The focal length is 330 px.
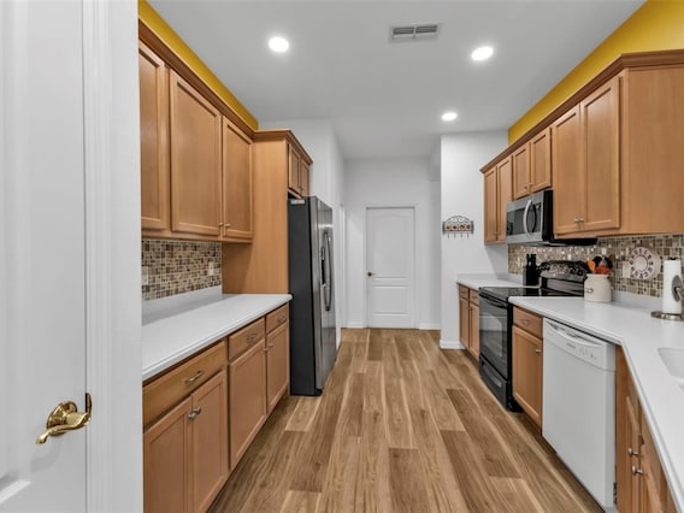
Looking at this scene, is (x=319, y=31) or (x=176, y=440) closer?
(x=176, y=440)

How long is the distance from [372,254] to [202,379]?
14.3ft

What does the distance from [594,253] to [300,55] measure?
293cm

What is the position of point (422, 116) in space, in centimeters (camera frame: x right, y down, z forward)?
(92, -163, 382)

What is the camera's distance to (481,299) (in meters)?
3.28

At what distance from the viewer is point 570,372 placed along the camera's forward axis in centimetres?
181

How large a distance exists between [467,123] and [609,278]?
2372 mm

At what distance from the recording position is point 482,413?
8.47ft

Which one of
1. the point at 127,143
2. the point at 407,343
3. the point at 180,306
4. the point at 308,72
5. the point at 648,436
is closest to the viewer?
the point at 127,143

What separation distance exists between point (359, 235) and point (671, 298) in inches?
158

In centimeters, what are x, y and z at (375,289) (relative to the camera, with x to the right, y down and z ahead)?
(56, 56, 559)

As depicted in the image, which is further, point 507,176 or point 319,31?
point 507,176

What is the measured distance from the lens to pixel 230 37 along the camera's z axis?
7.80 feet

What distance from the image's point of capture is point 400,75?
2.94 meters

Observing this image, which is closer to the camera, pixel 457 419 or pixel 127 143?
pixel 127 143

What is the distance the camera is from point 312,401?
2.79 meters

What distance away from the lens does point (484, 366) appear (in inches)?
126

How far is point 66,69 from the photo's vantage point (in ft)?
2.06

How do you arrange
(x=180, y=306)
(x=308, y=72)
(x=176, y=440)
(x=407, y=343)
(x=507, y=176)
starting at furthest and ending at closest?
(x=407, y=343)
(x=507, y=176)
(x=308, y=72)
(x=180, y=306)
(x=176, y=440)

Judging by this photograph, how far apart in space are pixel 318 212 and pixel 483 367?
2.19 metres

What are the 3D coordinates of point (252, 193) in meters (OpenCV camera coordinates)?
(-0.81, -0.56, 2.90)

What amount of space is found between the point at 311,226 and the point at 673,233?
2.38m

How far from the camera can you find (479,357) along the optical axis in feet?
11.0
